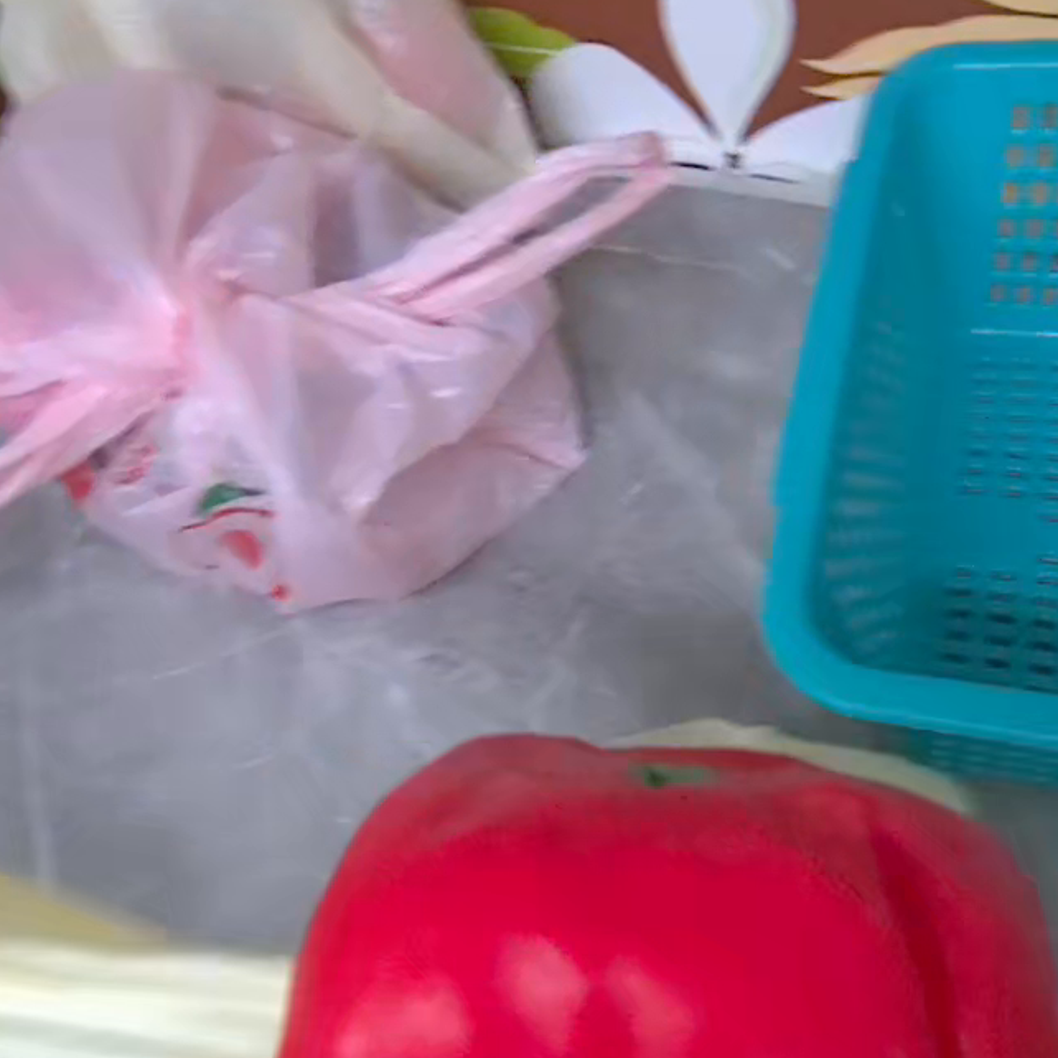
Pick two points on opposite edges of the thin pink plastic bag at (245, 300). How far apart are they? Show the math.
Real size ≈ 19.6 cm
Edges: (209, 577), (270, 111)
Apparent size = √((270 - 209)² + (577 - 111)²) = 470 px
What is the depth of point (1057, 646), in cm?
39.9
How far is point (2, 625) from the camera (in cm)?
49.6
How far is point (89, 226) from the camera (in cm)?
41.8
